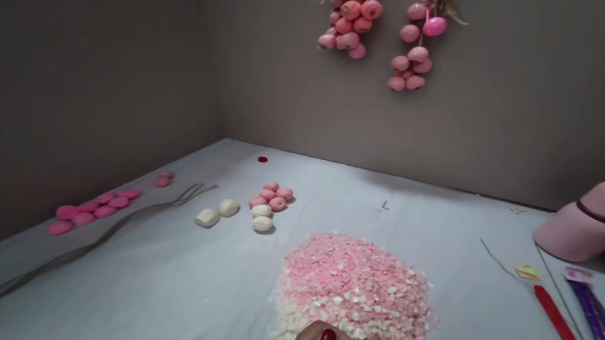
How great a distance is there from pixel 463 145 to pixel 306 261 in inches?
15.09

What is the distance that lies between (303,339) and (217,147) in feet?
1.791

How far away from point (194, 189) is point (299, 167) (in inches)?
8.42

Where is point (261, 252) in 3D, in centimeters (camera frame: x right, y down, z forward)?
(-5.4, 15.0, 37.6)

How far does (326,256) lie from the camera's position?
0.345 meters

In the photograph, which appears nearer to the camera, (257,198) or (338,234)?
(338,234)

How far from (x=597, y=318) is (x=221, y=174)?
61.8 cm

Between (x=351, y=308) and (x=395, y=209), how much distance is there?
9.39 inches

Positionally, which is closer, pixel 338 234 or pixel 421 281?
pixel 421 281

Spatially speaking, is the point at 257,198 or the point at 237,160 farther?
the point at 237,160

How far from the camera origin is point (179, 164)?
57.4 cm

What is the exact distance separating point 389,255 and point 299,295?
0.143 meters

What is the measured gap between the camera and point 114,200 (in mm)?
451

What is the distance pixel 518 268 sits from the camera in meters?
0.364

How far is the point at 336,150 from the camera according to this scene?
59.9 cm

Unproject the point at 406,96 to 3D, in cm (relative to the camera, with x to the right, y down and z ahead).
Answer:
(19.0, -17.8, 45.8)

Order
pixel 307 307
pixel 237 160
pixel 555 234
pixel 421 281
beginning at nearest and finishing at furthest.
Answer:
pixel 307 307
pixel 421 281
pixel 555 234
pixel 237 160

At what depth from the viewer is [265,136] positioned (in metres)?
0.685

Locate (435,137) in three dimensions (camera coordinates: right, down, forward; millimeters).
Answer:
(254, -83, 477)

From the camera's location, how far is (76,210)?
1.413ft

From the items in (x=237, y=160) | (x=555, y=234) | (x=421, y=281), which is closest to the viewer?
(x=421, y=281)

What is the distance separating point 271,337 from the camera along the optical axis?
28.1 centimetres

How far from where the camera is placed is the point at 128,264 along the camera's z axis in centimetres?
35.6
